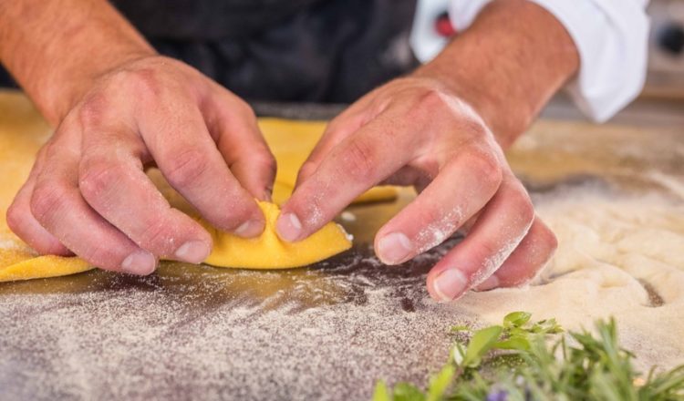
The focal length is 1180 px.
Operator: How far is the yellow pasta dough at (274,246) from me, looking through this camera?
Robot: 0.538 m
